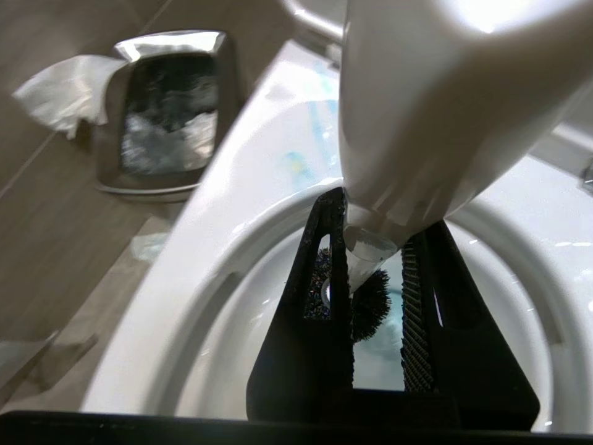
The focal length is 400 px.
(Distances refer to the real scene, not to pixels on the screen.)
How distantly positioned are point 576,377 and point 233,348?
0.280m

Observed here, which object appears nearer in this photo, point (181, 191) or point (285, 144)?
point (285, 144)

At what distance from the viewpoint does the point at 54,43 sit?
49.9cm

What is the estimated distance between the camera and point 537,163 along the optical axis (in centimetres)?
27.5

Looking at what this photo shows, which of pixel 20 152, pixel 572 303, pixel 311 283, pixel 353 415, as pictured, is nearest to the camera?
pixel 353 415

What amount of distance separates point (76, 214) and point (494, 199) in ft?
2.048

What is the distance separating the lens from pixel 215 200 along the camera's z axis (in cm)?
32.0

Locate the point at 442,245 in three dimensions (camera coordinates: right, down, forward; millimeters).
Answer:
(36, 6, 96)

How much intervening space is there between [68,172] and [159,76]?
0.640 ft

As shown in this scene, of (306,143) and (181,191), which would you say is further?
(181,191)

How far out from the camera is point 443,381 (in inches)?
2.69

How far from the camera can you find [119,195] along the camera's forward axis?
1.590 ft

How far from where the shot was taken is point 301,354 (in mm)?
75

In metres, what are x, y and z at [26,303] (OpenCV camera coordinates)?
(-0.428, 0.129, 0.671)

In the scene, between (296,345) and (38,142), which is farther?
(38,142)

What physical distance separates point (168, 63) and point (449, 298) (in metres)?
0.562

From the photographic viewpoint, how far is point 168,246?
0.317m

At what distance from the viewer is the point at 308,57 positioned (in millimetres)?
334

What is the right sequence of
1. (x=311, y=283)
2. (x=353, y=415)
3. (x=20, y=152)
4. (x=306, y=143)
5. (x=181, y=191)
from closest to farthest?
(x=353, y=415), (x=311, y=283), (x=306, y=143), (x=181, y=191), (x=20, y=152)

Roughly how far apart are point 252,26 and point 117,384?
27.54 inches

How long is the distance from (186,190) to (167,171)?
0.075 meters

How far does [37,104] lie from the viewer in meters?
0.508

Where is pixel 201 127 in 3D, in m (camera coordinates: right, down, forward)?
(-0.138, -0.139, 0.594)
